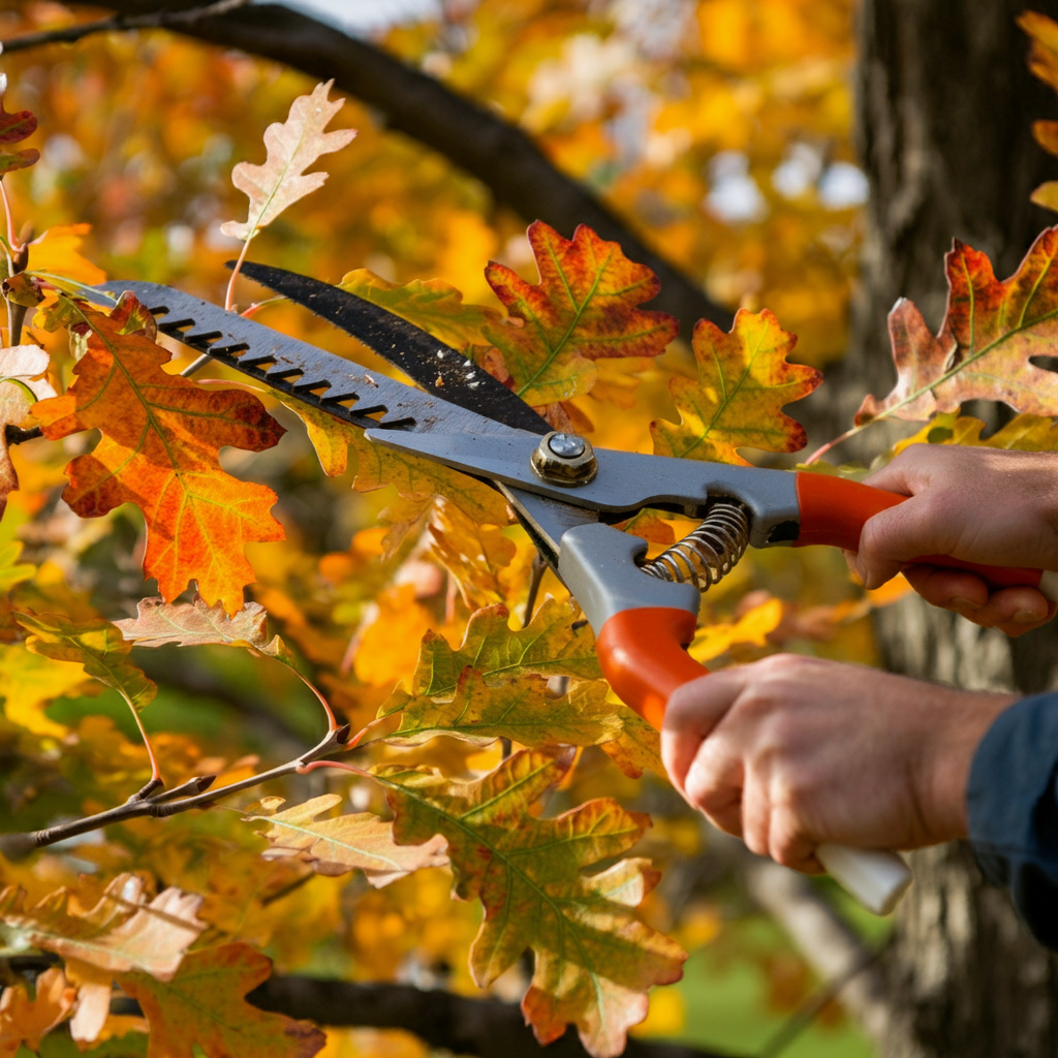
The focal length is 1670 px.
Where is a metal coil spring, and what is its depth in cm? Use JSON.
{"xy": [706, 548], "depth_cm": 54.3}
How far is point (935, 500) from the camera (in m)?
0.565
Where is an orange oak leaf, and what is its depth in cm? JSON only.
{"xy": [163, 456], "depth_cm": 56.1}
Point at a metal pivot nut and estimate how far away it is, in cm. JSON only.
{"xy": [564, 459], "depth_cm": 57.0}
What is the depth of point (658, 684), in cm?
48.6
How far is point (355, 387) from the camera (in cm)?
58.7
